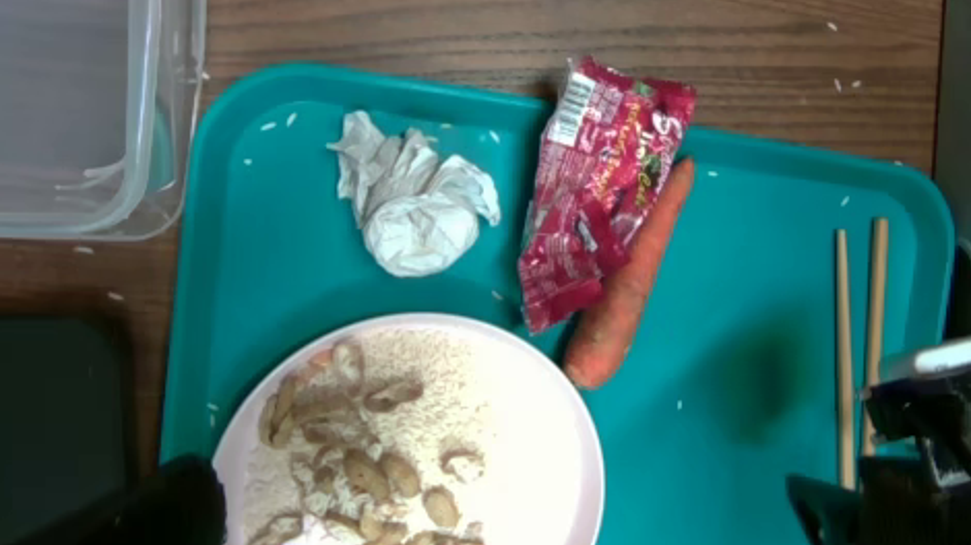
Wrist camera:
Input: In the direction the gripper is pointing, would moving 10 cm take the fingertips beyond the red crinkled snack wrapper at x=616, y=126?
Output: no
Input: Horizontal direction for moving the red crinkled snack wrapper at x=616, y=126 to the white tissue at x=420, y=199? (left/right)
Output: left
